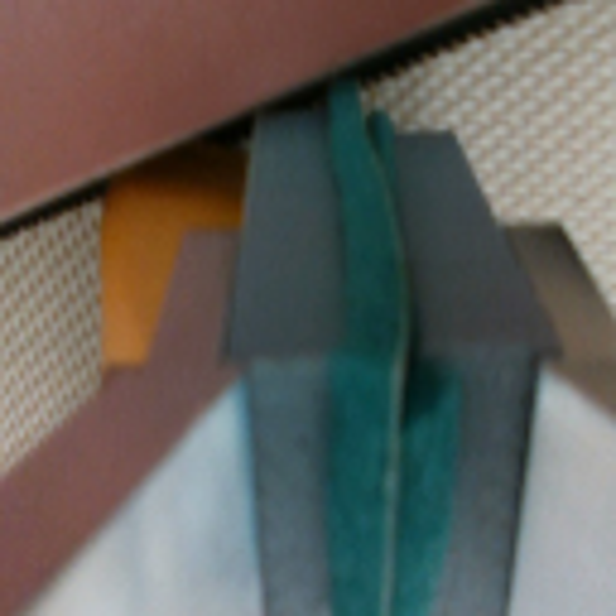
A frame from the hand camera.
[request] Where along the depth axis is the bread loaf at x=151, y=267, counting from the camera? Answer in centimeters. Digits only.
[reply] 9.8
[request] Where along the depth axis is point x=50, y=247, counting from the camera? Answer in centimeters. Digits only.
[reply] 12.3
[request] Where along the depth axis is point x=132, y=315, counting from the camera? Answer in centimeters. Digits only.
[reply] 10.0
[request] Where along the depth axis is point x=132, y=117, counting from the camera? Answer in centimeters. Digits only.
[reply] 7.7
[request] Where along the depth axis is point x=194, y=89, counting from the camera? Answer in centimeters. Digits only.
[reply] 7.6
